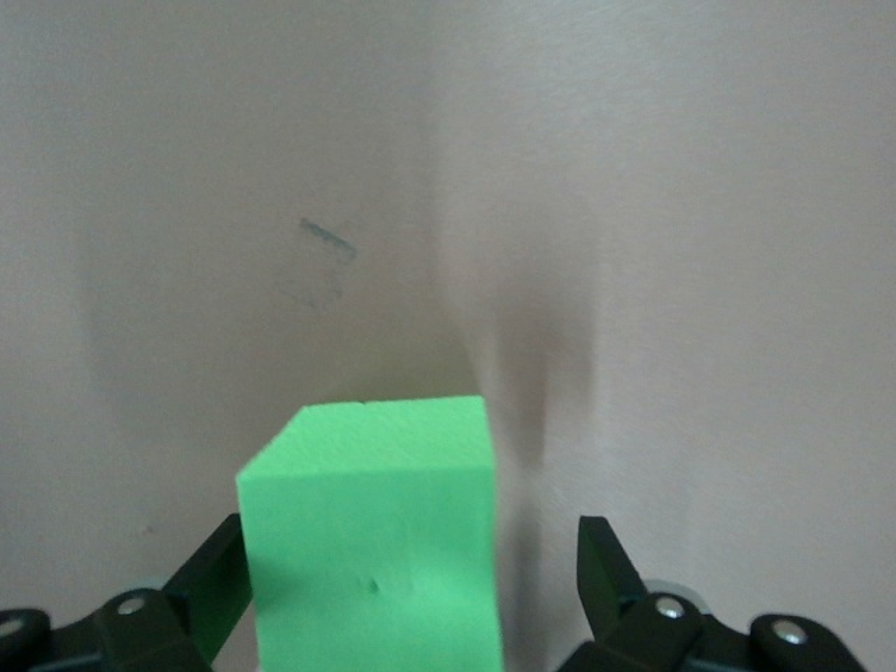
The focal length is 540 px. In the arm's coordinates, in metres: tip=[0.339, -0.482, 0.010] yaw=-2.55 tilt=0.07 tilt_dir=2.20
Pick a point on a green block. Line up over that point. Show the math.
Green block: pixel (371, 538)
Going straight down, the gripper lands at: (418, 547)
Gap right in the picture: about -0.007 m
Gap up in the picture: about 0.024 m
Picture right, in the arm's axes = (cos(yaw), sin(yaw)) = (cos(-2.55), sin(-2.55)) = (-0.830, -0.558)
Picture up, in the arm's axes = (-sin(yaw), cos(yaw)) = (0.558, -0.830)
Move = gap right * picture right + gap up * picture up = -0.007 * (-0.830, -0.558) + 0.024 * (0.558, -0.830) = (0.019, -0.016) m
Goal = tip + move = (0.339, -0.482) + (0.019, -0.016) = (0.358, -0.498) m
Length of the move = sqrt(0.019^2 + (-0.016)^2) = 0.025 m
Lined up to begin with (within 0.02 m)? 0.025 >= 0.02, so no
